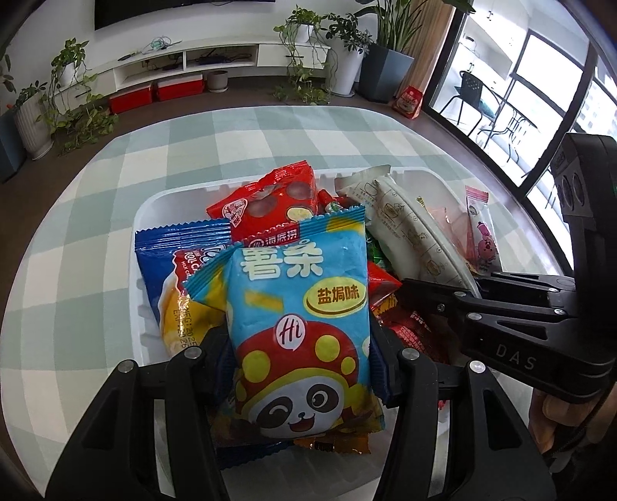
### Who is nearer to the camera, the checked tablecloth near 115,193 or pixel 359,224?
Pixel 359,224 is closer.

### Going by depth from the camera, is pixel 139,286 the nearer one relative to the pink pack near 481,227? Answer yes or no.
yes

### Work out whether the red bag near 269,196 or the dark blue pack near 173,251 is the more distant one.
The red bag is the farther one.

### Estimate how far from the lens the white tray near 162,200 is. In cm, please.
13.7 cm from the camera.

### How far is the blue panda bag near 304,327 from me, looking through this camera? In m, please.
About 0.078 m from the camera.

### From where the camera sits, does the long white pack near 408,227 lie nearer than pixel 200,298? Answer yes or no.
no

